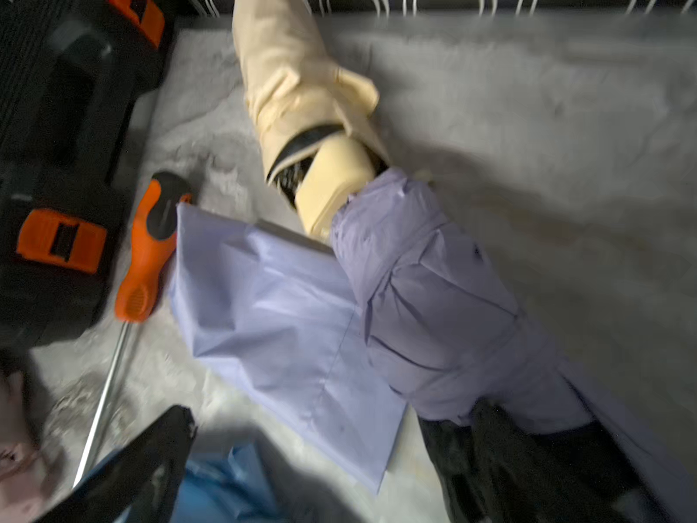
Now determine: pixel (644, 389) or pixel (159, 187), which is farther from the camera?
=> Pixel (159, 187).
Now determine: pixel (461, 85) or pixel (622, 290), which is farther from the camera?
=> Pixel (461, 85).
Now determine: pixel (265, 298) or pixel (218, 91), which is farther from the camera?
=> Pixel (218, 91).
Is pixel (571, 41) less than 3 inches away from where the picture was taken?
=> no
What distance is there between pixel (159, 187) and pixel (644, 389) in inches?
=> Best guess: 11.3 inches.
